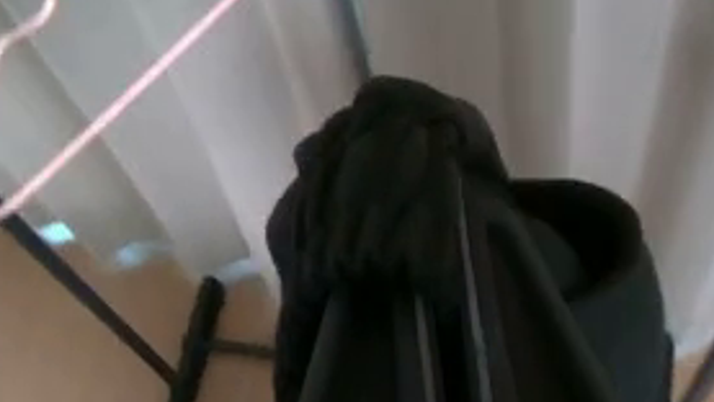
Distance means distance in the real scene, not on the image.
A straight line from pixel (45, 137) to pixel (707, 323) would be 3.2 feet long.
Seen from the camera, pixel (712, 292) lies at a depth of 3.4 feet.
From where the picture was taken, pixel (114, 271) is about 5.1 feet away.
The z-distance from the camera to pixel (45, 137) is 3.9 feet.
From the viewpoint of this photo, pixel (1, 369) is 4.9 feet away.
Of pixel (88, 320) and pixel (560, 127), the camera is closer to pixel (560, 127).
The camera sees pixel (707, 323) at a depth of 3.8 feet.
